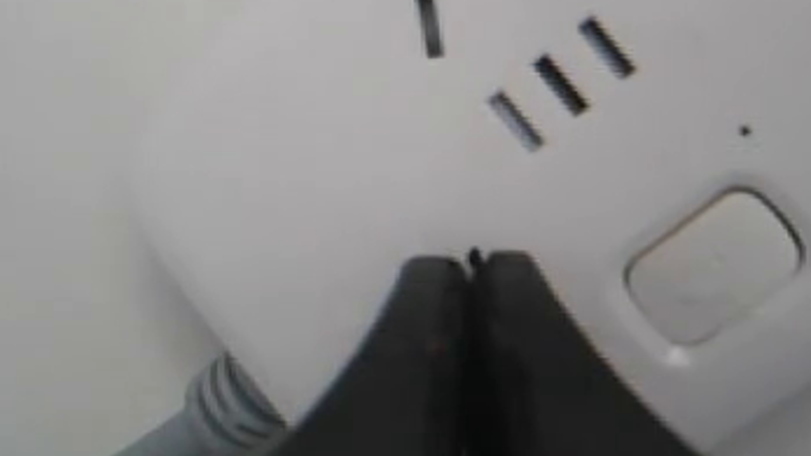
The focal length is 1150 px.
If the camera had to face the switch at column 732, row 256 squarely, which way would it rotate, left or right? Return JSON.
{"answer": "right"}
Suppose a robot must pull the switch, not push it, so it lines up with the image centre. Which side of the switch should the gripper hold, right or left? Return JSON.
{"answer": "left"}
